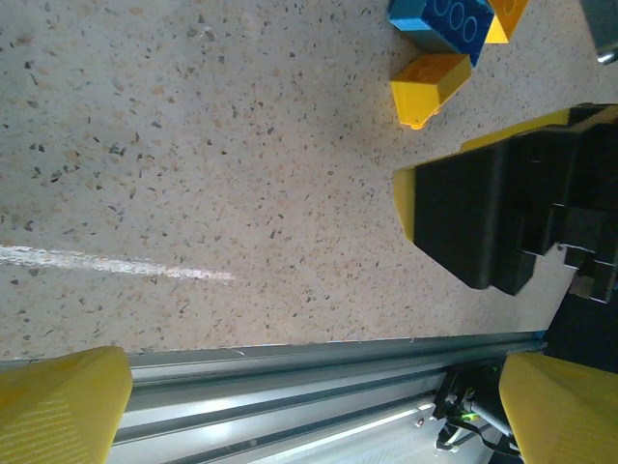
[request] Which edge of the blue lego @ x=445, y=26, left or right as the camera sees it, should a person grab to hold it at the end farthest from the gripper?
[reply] right
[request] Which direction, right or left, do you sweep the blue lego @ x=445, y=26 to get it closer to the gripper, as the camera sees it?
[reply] left
